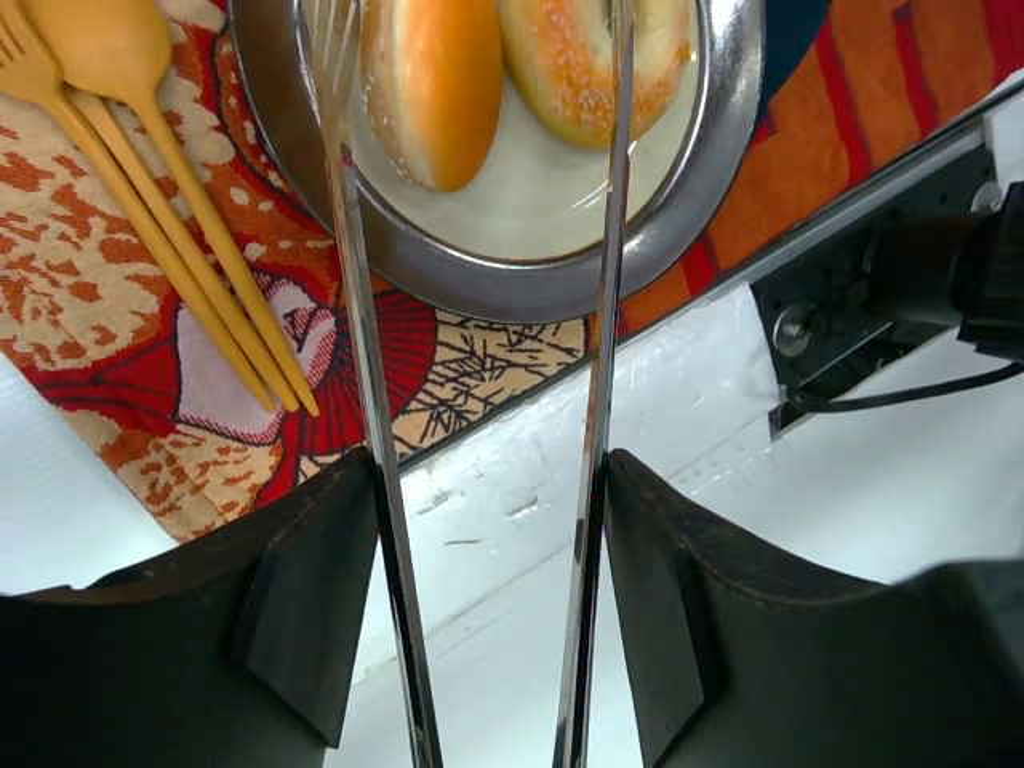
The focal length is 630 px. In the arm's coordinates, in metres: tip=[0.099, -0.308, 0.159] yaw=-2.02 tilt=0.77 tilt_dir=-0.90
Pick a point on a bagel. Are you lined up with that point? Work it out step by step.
Bagel: at (432, 76)
Going straight down, the gripper lands at: (379, 367)
Offset right in the picture ≈ 0.012 m
Offset up in the picture ≈ 0.107 m
Picture right, in the arm's axes = (cos(yaw), sin(yaw)) = (cos(-2.02), sin(-2.02)) = (-0.434, -0.901)
Picture up, in the arm's axes = (-sin(yaw), cos(yaw)) = (0.901, -0.434)
Move = offset right × picture right + offset up × picture up = 0.012 × (-0.434, -0.901) + 0.107 × (0.901, -0.434) = (0.091, -0.057) m
Goal = tip + move = (0.099, -0.308) + (0.091, -0.057) = (0.190, -0.365) m
Length of the move = √(0.091² + (-0.057)²) = 0.107 m
Lined up (within 0.02 m)? 0.107 ≥ 0.02, so no
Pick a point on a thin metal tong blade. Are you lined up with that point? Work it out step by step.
Thin metal tong blade: at (332, 63)
Going straight down, the gripper lands at: (379, 367)
Offset right in the picture ≈ -0.017 m
Offset up in the picture ≈ 0.115 m
Picture right, in the arm's axes = (cos(yaw), sin(yaw)) = (cos(-2.02), sin(-2.02)) = (-0.434, -0.901)
Picture up, in the arm's axes = (-sin(yaw), cos(yaw)) = (0.901, -0.434)
Move = offset right × picture right + offset up × picture up = -0.017 × (-0.434, -0.901) + 0.115 × (0.901, -0.434) = (0.111, -0.035) m
Goal = tip + move = (0.099, -0.308) + (0.111, -0.035) = (0.210, -0.343) m
Length of the move = √(0.111² + (-0.035)²) = 0.116 m
Lined up (within 0.02 m)? 0.116 ≥ 0.02, so no
